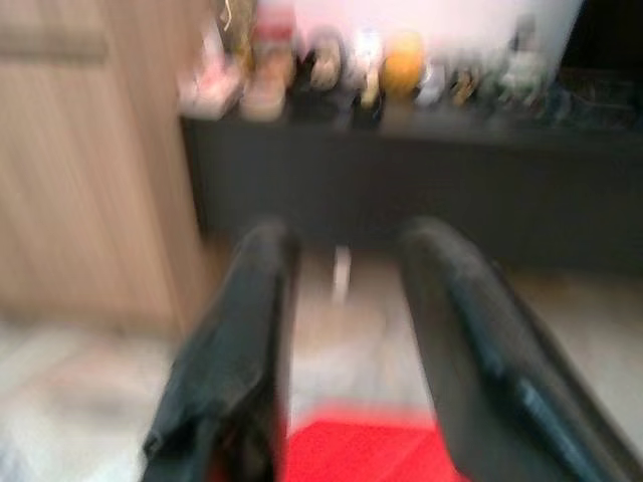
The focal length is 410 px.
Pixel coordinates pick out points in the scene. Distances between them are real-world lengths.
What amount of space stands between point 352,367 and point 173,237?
0.539 metres

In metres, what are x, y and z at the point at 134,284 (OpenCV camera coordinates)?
(-0.412, 0.118, 0.925)

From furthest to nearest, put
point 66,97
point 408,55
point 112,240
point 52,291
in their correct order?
1. point 408,55
2. point 52,291
3. point 112,240
4. point 66,97

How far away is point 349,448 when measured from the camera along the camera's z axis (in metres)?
0.406

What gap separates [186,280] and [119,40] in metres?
0.555

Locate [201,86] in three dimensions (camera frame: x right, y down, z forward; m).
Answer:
(-0.235, -0.304, 0.842)

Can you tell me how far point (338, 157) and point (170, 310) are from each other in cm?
53.0

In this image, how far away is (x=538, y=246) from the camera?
0.933 m

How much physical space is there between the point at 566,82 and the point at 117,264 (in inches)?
45.06

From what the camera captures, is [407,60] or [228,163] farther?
[407,60]

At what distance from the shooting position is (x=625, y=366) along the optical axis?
41.69 inches

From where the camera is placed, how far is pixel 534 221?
0.901 m

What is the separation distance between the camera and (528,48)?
108.7 cm

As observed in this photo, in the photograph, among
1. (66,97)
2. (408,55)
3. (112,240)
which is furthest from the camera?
(408,55)

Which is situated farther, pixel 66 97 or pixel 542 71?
pixel 542 71

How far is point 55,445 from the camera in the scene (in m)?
0.828

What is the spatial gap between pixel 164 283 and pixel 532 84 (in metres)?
1.061

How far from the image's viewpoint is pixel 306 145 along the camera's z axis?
0.872 m

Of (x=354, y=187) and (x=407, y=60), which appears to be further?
(x=407, y=60)

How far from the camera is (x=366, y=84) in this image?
86.4 centimetres

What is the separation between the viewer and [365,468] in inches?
15.41

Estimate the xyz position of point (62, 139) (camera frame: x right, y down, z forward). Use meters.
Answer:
(-0.460, -0.172, 0.743)

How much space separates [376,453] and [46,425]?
795 mm
